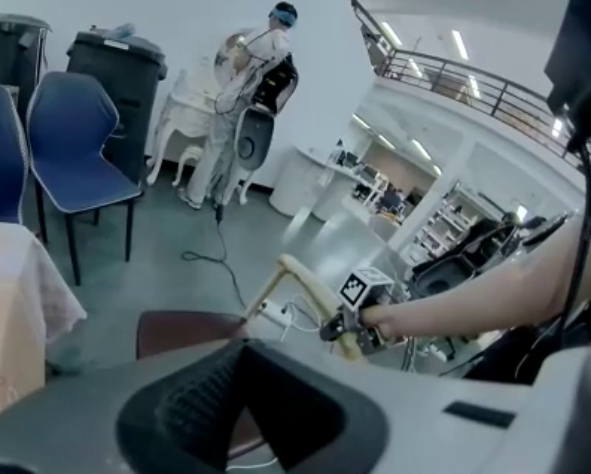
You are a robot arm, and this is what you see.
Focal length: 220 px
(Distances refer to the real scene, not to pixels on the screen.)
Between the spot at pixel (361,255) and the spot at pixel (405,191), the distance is 298.0 cm.
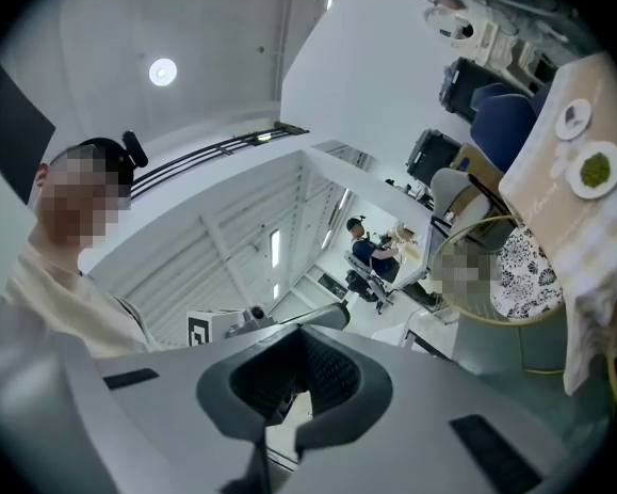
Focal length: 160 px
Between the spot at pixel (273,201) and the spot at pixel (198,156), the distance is 137.0 cm.
